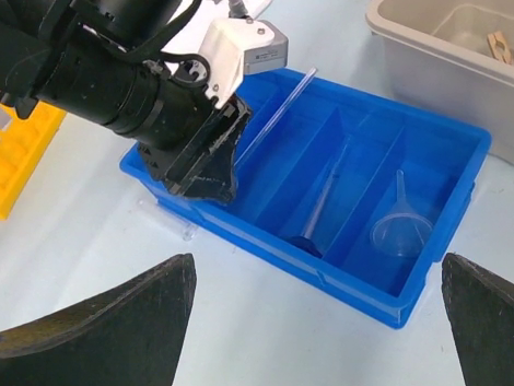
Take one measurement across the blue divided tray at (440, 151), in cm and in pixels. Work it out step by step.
Physical span ~ 20.4 cm
Opposite edges: (258, 255), (346, 88)
Span in the image = sqrt((346 - 258)**2 + (255 - 88)**2) = 189 px
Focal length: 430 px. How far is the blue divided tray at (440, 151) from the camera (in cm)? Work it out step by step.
Distance from the camera = focal length * physical span / span in the image = 430 * 20.4 / 189 = 46.4 cm
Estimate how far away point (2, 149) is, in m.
0.593
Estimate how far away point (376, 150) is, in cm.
51.5
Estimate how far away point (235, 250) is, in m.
0.487
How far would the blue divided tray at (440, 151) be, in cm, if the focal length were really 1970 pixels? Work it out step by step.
Distance from the camera = focal length * physical span / span in the image = 1970 * 20.4 / 189 = 212.6 cm
